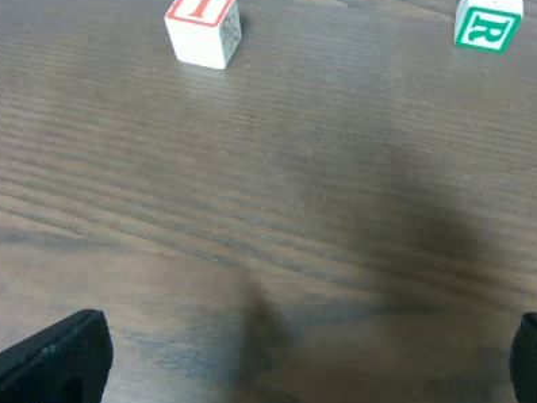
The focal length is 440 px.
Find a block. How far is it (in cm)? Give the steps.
Location: (203, 23)
Edges: (165, 18), (239, 33)
Size in pixels = √((239 − 165)² + (33 − 18)²) = 76 px
Physical size ≈ 4.1 cm
Depth = focal length × physical size ÷ size in pixels = 440 × 4.1 ÷ 76 = 23.7 cm
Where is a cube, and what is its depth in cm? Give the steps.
Location: (488, 15)
Edges: (458, 8), (521, 17)
Size in pixels = √((521 − 458)² + (17 − 8)²) = 64 px
Physical size ≈ 3.4 cm
Depth = focal length × physical size ÷ size in pixels = 440 × 3.4 ÷ 64 = 23.4 cm
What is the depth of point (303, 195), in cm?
21.1
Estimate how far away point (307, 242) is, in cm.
19.9
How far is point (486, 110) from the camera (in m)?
0.239
